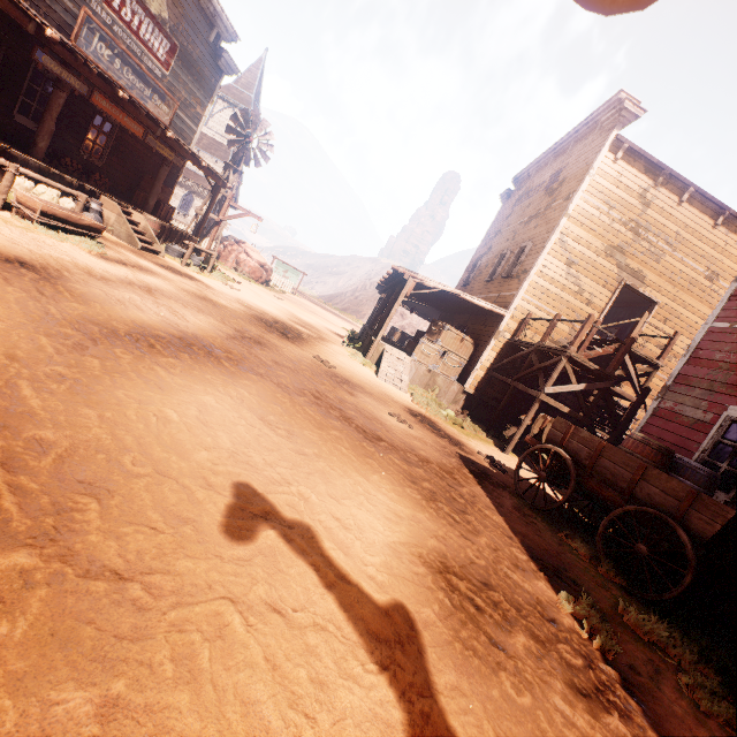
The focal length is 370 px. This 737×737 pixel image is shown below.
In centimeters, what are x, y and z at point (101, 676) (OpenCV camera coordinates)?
(-96, 111, 132)

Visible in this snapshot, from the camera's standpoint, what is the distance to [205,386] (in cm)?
421

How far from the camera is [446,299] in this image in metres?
16.3

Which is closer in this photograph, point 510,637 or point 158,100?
point 510,637

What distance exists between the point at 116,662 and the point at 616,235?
16.8 m

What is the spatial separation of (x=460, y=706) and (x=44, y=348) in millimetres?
4048

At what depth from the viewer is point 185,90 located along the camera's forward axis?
47.1ft

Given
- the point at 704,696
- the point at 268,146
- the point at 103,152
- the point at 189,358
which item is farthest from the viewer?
the point at 268,146

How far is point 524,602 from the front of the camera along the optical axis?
334 cm

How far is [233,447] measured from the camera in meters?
3.27

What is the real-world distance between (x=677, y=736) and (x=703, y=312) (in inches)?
639

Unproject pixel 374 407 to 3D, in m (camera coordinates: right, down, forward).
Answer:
(0.13, 0.81, 7.72)

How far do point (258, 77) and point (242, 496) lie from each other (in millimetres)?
45672

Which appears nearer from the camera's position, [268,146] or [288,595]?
[288,595]

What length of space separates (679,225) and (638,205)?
1.77 m

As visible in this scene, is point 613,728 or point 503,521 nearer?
point 613,728

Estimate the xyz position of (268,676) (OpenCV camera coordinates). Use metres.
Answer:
(-0.43, 1.34, 1.60)

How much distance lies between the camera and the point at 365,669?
1879mm

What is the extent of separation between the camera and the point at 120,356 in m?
3.84

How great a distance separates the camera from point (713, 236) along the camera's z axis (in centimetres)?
1361

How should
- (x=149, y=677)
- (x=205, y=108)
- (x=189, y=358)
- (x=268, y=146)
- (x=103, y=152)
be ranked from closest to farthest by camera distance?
1. (x=149, y=677)
2. (x=189, y=358)
3. (x=103, y=152)
4. (x=205, y=108)
5. (x=268, y=146)

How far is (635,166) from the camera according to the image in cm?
1309

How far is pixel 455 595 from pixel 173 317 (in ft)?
19.2
